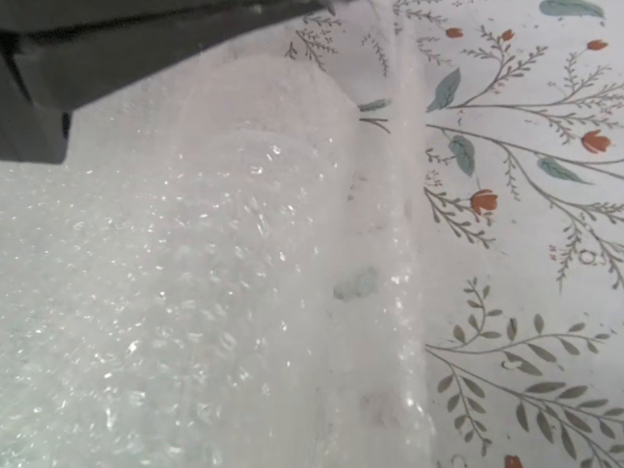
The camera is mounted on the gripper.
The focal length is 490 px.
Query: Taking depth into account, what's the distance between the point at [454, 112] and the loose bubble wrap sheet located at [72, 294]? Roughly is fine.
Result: 22 centimeters
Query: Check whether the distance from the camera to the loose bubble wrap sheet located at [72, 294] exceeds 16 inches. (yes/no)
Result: no
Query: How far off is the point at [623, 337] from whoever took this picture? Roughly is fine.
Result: 18 centimeters
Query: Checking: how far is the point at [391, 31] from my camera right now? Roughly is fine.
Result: 29 centimeters
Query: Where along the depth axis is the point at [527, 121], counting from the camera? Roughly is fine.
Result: 23 centimeters
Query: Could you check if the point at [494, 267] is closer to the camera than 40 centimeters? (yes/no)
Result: yes
